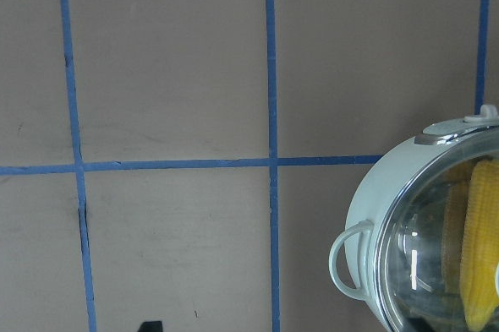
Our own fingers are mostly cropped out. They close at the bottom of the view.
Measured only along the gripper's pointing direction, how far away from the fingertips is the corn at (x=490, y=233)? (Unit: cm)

22.1

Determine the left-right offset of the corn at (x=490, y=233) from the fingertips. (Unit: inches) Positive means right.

8.8

